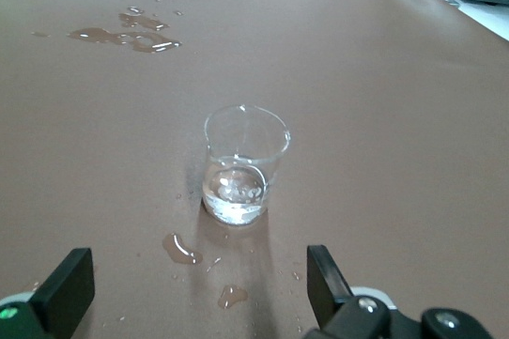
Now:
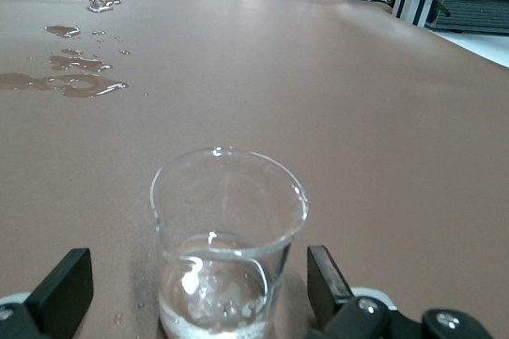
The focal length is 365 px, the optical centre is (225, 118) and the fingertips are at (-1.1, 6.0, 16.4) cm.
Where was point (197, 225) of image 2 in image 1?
[227, 151]
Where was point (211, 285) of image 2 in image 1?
[233, 185]
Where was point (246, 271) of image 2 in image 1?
[254, 180]
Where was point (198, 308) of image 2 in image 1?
[225, 191]
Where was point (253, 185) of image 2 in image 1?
[262, 128]
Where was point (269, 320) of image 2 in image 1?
[263, 205]
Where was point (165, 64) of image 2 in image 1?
[211, 26]
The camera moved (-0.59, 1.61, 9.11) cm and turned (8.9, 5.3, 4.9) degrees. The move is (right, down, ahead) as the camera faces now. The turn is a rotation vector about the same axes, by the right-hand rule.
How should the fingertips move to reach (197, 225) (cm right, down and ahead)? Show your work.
Same point in image 1: (227, 151)
Lens distortion: small, but the shift is too small to rely on once the turn is undone
Depth by eye ≈ 18.9 cm
Right of the camera = (x − centre x) × depth ÷ focal length = (197 − 225) × 18.9 ÷ 365 = -1.4 cm
Down from the camera = (y − centre y) × depth ÷ focal length = (225 − 118) × 18.9 ÷ 365 = 5.5 cm
From the fingertips = (right, down, depth) − fingertips = (-1.4, 5.5, 18.9) − (-1.1, 6.0, 16.4) = (-0.3, -0.5, 2.5) cm
Would closing now pinch that exact spot? no
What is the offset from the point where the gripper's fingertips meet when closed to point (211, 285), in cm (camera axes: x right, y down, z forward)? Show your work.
Same point in image 1: (233, 185)
Lens distortion: small
With the camera's turn undone = (233, 185) rotated by (-8.9, -5.3, -4.9) degrees = (207, 246)
Shift in y = 246 − 285 = -39 px
Pixels from centre = 246 − 118 = 128 px
Depth = (focal length × move down − pixels from centre × move ahead) ÷ shift = (365 × 1.61 − 128 × 9.11) ÷ (-39) = (587.65 − 1166.08) ÷ (-39) = -578.43 ÷ (-39) = 14.8 cm
Right of the camera = (x − centre x) × depth ÷ focal length = (211 − 225) × 14.8 ÷ 365 = -0.6 cm
Down from the camera = (y − centre y) × depth ÷ focal length = (285 − 118) × 14.8 ÷ 365 = 6.8 cm
From the fingertips = (right, down, depth) − fingertips = (-0.6, 6.8, 14.8) − (-1.1, 6.0, 16.4) = (0.5, 0.8, -1.6) cm
Would closing now pinch that exact spot? yes
